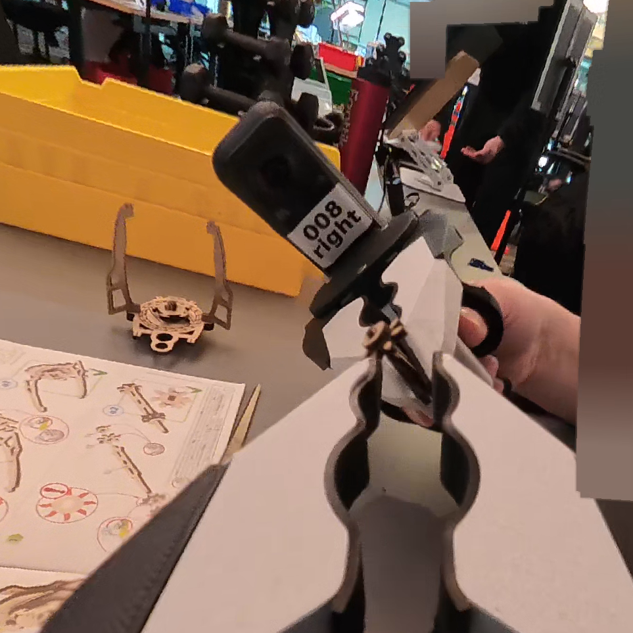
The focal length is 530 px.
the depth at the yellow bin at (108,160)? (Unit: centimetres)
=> Roughly 46.2 centimetres.
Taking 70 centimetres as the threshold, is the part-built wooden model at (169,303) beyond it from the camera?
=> No.
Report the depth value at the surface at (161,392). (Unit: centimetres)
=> Roughly 32.9 centimetres.
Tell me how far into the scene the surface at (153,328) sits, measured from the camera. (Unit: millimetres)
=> Roughly 373 millimetres.
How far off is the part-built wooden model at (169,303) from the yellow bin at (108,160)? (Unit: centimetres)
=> Roughly 14.0 centimetres.
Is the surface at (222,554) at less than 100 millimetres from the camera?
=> Yes.
